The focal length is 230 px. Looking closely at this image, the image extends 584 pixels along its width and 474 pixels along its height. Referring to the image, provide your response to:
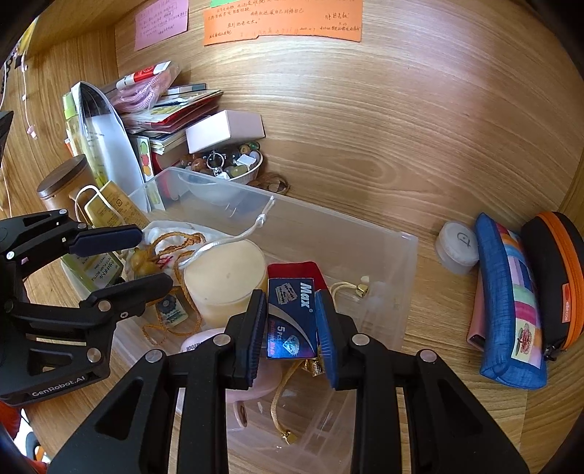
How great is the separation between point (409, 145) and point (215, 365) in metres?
0.262

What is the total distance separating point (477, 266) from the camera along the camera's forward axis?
21.5cm

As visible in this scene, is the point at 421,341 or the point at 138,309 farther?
the point at 421,341

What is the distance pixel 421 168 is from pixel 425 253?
10.1 cm

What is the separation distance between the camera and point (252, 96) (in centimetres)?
24.5

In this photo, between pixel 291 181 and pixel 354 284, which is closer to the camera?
pixel 354 284

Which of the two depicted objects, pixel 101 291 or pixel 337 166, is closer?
pixel 101 291

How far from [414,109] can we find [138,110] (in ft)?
1.074

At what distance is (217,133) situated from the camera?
21.9 cm

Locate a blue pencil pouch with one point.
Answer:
(511, 314)

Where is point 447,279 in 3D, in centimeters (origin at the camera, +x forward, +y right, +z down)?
(20.9, 18.3, 4.2)

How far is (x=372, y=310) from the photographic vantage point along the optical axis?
178mm

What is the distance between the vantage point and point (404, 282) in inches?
4.77

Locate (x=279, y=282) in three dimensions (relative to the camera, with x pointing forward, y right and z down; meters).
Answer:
(0.129, -0.005, 0.023)

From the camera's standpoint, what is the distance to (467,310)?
0.180m

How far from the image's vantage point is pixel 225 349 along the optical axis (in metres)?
0.073

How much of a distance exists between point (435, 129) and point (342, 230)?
0.163 meters

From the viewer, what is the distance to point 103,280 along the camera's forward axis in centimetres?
13.1
